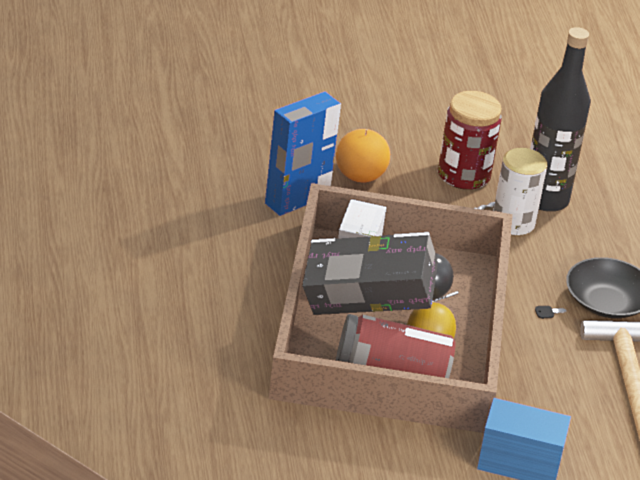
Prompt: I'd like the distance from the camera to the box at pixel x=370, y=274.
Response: 9.7 feet.

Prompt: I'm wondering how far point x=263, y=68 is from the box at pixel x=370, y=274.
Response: 2.3 feet.

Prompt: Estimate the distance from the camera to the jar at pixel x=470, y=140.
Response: 10.8 feet.

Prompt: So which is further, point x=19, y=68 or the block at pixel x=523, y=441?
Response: Point x=19, y=68.

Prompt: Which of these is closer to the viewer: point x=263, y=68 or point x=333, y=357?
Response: Point x=333, y=357.

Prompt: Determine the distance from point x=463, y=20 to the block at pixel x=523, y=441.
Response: 3.7 feet.

